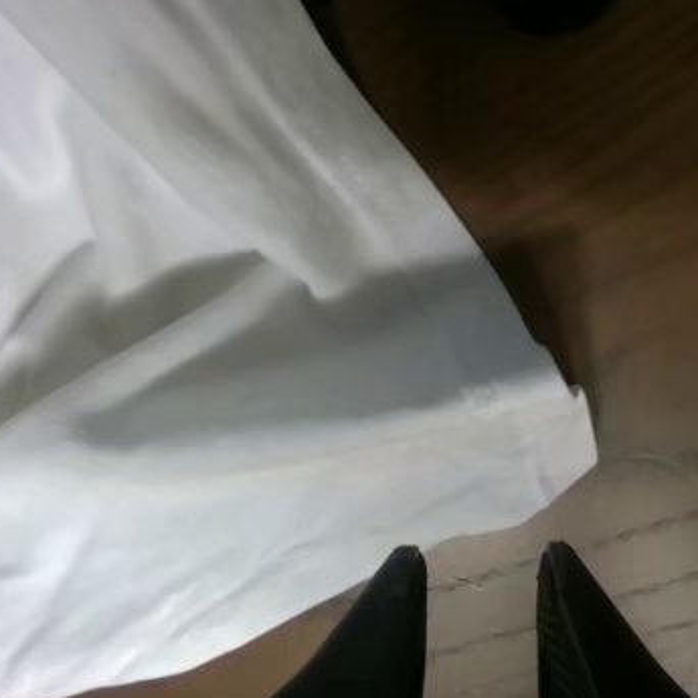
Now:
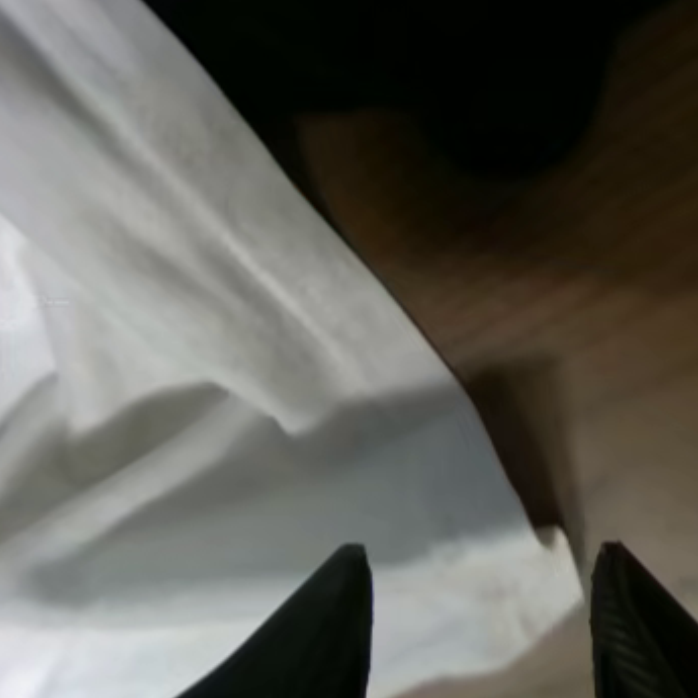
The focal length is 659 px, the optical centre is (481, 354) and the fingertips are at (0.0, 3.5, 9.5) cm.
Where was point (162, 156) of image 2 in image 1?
[207, 6]
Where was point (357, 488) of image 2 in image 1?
[384, 354]
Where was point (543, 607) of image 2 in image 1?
[561, 469]
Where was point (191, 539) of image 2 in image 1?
[229, 393]
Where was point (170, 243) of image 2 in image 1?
[211, 100]
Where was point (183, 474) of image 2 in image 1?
[219, 335]
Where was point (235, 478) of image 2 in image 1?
[268, 342]
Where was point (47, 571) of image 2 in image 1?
[93, 420]
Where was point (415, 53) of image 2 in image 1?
out of view
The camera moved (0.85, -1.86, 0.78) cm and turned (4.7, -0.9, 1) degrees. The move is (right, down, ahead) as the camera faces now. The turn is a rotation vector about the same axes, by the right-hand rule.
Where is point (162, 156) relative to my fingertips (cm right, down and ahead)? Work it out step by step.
Same point in image 1: (207, 6)
Lens distortion: small
With the camera's turn undone = (207, 6) rotated by (-4.7, 0.9, -1) degrees = (224, 79)
Parallax in y = 79 − 156 = -77 px
Pixels from centre = 79 − 354 = -275 px
Depth = (focal length × move down − pixels from centre × move ahead) ÷ parallax = (659 × (-1.86) − (-275) × 0.78) ÷ (-77) = (-1225.74 − (-214.5)) ÷ (-77) = -1011.24 ÷ (-77) = 13.1 cm
Right of the camera = (x − centre x) × depth ÷ focal length = (162 − 481) × 13.1 ÷ 659 = -6.3 cm
Down from the camera = (y − centre y) × depth ÷ focal length = (156 − 354) × 13.1 ÷ 659 = -3.9 cm
From the fingertips = (right, down, depth) − fingertips = (-6.3, -3.9, 13.1) − (0.0, 3.5, 9.5) = (-6.3, -7.4, 3.6) cm
Would the fingertips close on that exact spot? no
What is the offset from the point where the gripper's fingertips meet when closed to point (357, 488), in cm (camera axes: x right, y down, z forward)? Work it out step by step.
Same point in image 1: (384, 354)
Lens distortion: small
With the camera's turn undone = (384, 354) rotated by (-4.7, 0.9, -1) degrees = (395, 410)
Parallax in y = 410 − 488 = -78 px
Pixels from centre = 410 − 354 = 56 px
Depth = (focal length × move down − pixels from centre × move ahead) ÷ parallax = (659 × (-1.86) − 56 × 0.78) ÷ (-78) = (-1225.74 − 43.68) ÷ (-78) = -1269.42 ÷ (-78) = 16.3 cm
Right of the camera = (x − centre x) × depth ÷ focal length = (357 − 481) × 16.3 ÷ 659 = -3.1 cm
Down from the camera = (y − centre y) × depth ÷ focal length = (488 − 354) × 16.3 ÷ 659 = 3.3 cm
From the fingertips = (right, down, depth) − fingertips = (-3.1, 3.3, 16.3) − (0.0, 3.5, 9.5) = (-3.1, -0.2, 6.8) cm
Would the fingertips close on that exact spot? no
